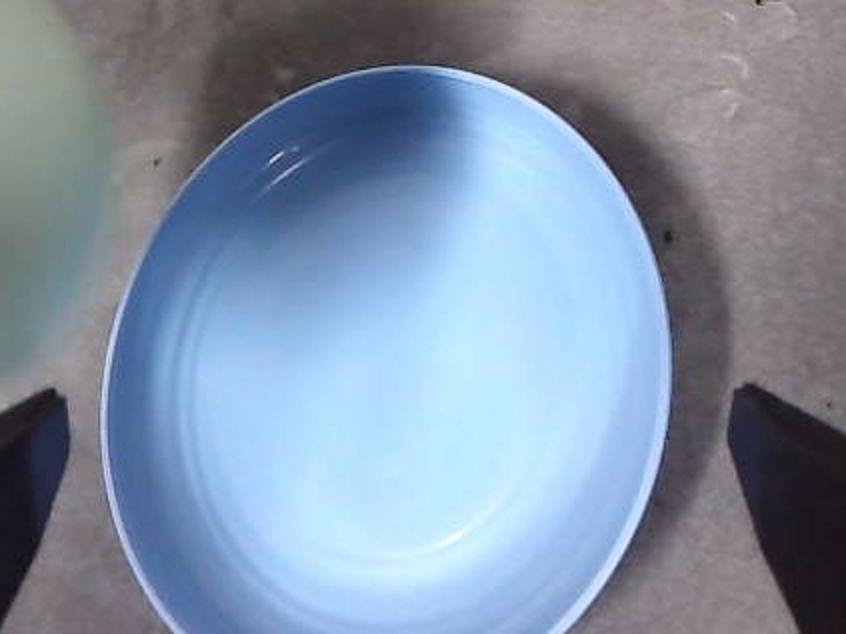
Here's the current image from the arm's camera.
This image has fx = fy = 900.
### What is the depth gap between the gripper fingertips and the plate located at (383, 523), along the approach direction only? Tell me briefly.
Looks like 12.9cm.

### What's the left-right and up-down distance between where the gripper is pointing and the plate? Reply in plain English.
0.5cm to the left and 13.0cm down to line up with the plate.

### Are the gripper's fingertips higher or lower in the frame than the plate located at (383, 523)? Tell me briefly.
The gripper's fingertips are higher in the frame.

